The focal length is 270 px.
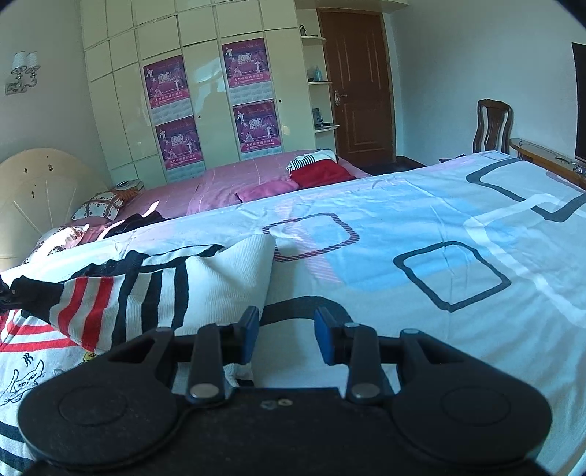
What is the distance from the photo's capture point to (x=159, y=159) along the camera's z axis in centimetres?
232.5

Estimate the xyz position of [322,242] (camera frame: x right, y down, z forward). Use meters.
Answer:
(0.045, -0.011, 0.355)

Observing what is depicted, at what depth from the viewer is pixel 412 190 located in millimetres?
451

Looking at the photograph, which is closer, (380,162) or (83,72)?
(83,72)

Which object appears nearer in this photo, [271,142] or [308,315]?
[308,315]

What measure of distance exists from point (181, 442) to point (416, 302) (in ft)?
0.783

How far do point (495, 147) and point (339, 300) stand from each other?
229.8 centimetres

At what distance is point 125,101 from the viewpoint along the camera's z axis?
76.93 inches

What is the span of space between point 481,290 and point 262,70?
2564 mm

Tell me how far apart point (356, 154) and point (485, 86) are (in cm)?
182.6

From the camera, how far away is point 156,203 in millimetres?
1654

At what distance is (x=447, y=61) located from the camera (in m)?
1.818

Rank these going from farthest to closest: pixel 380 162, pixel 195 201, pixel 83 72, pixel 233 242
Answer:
pixel 380 162 > pixel 83 72 > pixel 195 201 > pixel 233 242

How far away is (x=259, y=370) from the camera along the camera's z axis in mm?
202

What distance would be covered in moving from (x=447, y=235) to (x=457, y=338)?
0.172 metres

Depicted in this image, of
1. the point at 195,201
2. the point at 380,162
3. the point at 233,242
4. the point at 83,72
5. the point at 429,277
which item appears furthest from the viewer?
the point at 380,162

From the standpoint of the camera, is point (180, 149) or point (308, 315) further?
point (180, 149)

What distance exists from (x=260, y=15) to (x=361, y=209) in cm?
251.6

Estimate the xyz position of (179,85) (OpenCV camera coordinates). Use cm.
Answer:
(-97.8, -149.0, 202.3)

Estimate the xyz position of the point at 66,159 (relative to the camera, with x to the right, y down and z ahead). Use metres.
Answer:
(-1.663, -0.684, 1.486)

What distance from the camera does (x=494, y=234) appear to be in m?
0.289

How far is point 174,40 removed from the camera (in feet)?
5.819

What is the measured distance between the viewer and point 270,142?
8.152 ft
